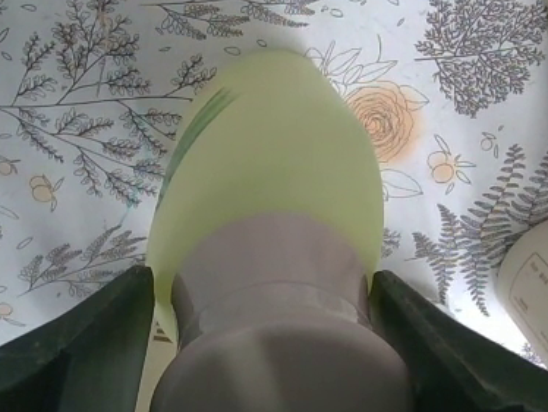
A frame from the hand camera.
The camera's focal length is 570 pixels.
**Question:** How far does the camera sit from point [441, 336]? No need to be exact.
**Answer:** roughly 0.10 m

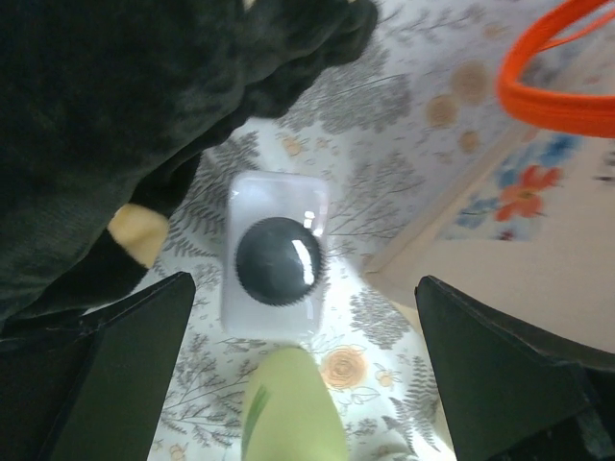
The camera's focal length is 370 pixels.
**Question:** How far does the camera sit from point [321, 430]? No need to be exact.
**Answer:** roughly 0.21 m

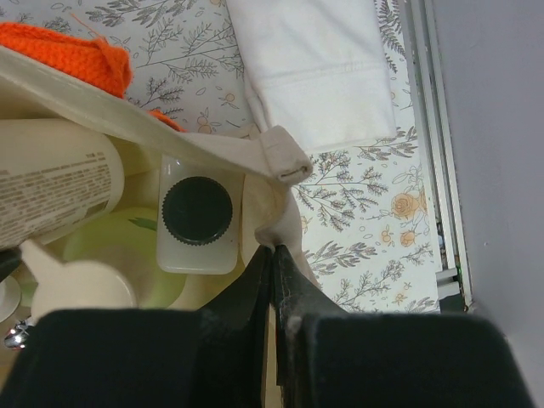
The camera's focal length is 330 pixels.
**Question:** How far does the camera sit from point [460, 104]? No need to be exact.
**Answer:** roughly 0.41 m

